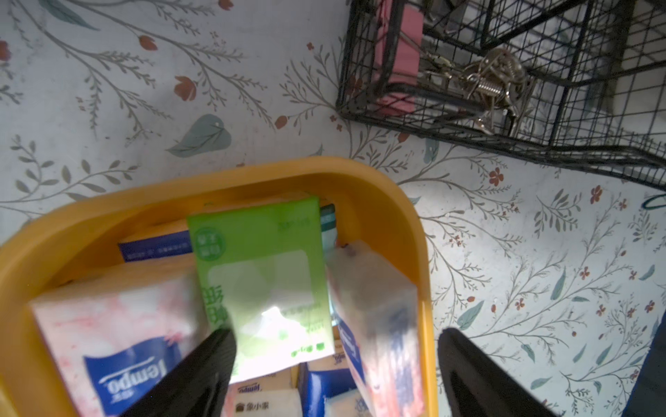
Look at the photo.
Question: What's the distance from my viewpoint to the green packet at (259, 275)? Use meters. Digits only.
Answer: 0.090

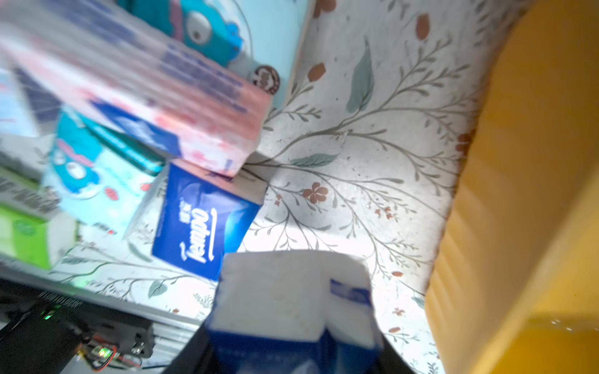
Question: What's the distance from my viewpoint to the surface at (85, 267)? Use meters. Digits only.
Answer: 0.210

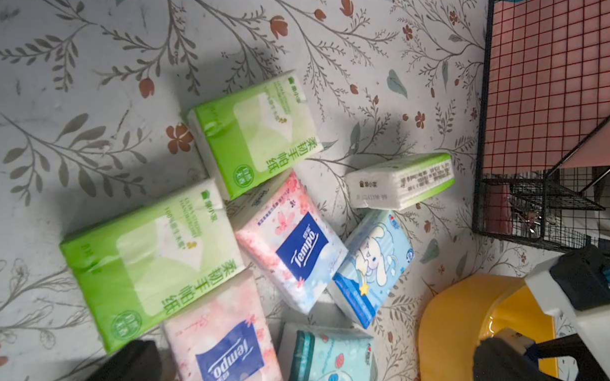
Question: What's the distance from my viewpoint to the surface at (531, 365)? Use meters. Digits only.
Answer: 0.083

